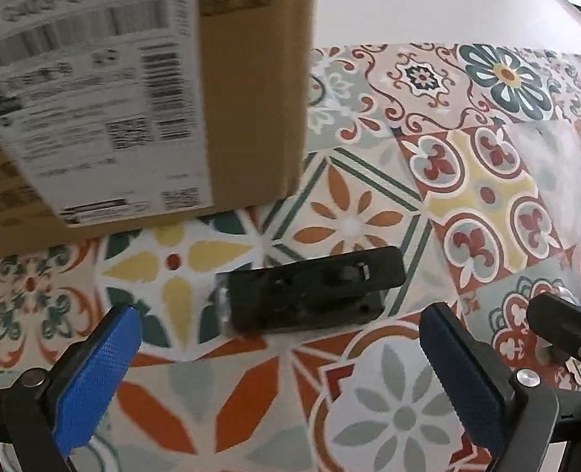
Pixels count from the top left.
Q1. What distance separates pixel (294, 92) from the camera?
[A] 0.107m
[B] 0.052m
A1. [A] 0.107m

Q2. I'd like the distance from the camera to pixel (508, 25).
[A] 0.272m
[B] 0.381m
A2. [A] 0.272m

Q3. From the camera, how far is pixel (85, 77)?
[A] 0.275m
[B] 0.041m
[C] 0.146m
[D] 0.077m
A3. [D] 0.077m

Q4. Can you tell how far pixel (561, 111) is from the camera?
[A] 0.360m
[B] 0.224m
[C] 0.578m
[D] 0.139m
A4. [B] 0.224m

